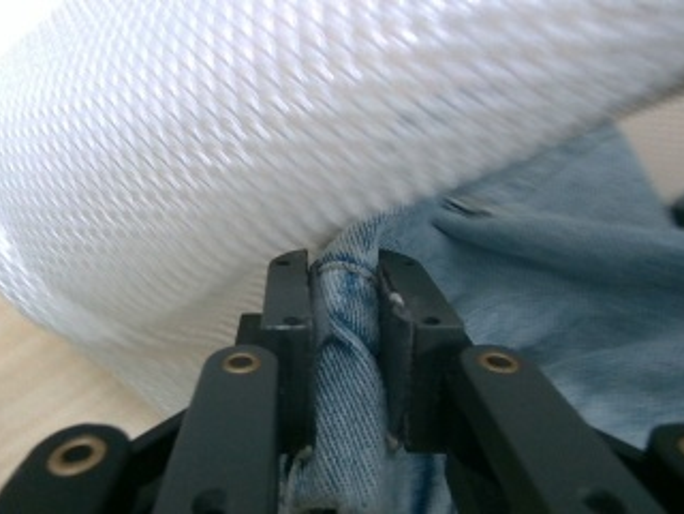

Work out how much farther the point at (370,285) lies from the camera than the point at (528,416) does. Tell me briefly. Roughly 1.3in farther from the camera.
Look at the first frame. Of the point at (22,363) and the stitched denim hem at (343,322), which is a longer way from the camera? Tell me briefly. The farther one is the point at (22,363).
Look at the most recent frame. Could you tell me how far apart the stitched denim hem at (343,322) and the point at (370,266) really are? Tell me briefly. About 0.6in.
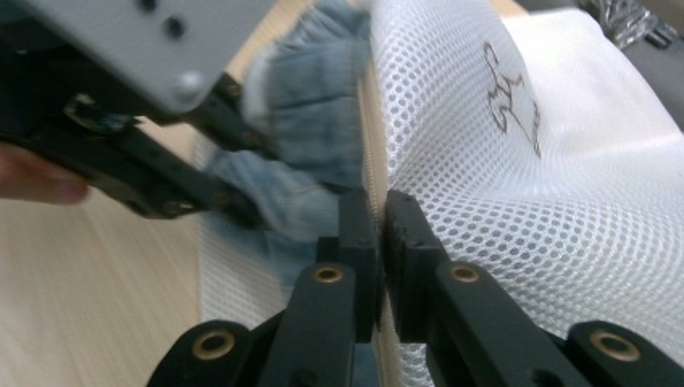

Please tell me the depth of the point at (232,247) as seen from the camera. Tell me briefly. Roughly 8.2in.
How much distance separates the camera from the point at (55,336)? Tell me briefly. About 7.2in from the camera.
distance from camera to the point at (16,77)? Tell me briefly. The camera is 3.9in from the point at (16,77).
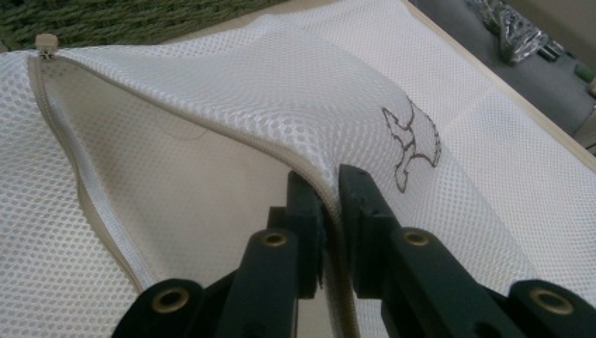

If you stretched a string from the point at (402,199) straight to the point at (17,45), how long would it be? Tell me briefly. Roughly 10.9in in a straight line.
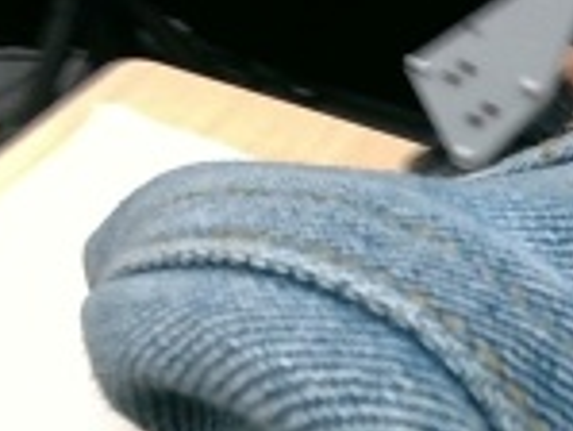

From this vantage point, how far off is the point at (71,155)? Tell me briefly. Roughly 27.6in.
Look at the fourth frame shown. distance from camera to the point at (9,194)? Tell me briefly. Its depth is about 26.4in.
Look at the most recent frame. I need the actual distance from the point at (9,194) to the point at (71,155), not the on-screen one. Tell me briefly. Looks like 2.2in.
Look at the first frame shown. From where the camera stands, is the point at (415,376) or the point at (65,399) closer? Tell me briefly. The point at (415,376) is closer.
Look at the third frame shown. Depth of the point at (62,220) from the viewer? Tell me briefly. Around 7.2in.
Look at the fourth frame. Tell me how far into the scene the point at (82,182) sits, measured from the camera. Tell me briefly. It's roughly 26.6in from the lens.
